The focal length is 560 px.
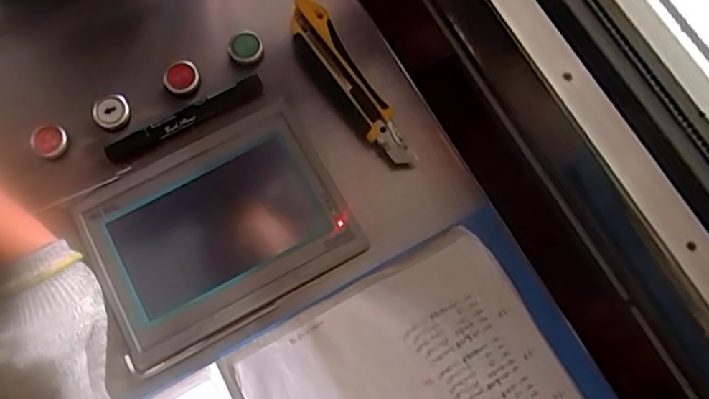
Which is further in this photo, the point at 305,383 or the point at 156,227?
the point at 156,227

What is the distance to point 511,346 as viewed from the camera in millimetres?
420

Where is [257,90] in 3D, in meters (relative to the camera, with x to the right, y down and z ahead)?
(-0.079, -0.088, 0.450)

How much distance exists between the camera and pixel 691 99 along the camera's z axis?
348 mm

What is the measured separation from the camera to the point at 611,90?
1.223ft

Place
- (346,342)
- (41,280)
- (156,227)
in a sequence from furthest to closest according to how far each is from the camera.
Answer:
1. (156,227)
2. (346,342)
3. (41,280)

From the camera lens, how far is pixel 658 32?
1.164ft

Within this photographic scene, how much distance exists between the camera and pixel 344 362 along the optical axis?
1.326 ft

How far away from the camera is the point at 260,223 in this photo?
0.792 m

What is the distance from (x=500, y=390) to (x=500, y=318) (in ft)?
0.163

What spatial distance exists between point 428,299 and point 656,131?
0.177 meters

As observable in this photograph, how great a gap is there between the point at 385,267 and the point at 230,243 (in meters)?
0.412

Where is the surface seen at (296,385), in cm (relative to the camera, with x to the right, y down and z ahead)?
(-4.2, 13.0, 39.5)

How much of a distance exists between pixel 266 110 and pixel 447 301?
20.1 cm

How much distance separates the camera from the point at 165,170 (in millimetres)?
428

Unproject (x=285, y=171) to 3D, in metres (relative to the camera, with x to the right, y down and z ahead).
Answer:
(-0.099, -0.039, 0.795)

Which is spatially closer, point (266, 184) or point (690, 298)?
point (690, 298)

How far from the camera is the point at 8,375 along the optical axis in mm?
338

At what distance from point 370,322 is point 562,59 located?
215 mm

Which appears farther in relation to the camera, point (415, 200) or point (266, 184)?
point (266, 184)

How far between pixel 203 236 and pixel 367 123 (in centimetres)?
42.2

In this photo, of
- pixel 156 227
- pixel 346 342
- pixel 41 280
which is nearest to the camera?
pixel 41 280

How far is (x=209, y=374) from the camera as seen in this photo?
388mm
